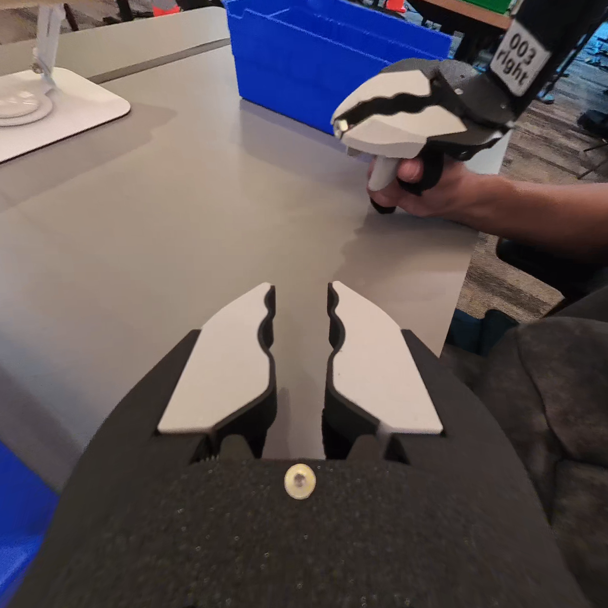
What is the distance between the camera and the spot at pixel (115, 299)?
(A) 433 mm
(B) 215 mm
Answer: B
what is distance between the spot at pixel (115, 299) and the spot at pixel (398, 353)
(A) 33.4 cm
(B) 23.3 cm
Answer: B
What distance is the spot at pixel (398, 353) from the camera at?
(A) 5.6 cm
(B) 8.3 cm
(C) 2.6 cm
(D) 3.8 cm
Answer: B
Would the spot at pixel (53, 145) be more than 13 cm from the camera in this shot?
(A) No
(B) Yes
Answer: B
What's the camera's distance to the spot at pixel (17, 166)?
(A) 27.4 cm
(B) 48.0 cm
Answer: A
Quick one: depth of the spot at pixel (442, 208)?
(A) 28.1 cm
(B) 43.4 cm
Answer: A
